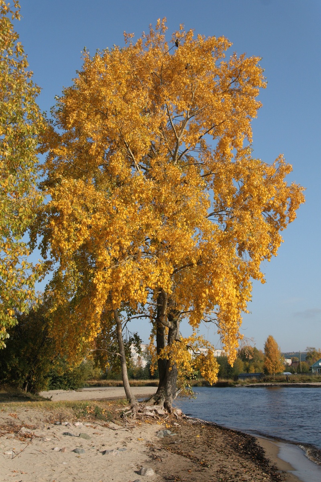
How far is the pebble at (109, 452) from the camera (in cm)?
804.7
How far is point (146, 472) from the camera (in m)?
6.902
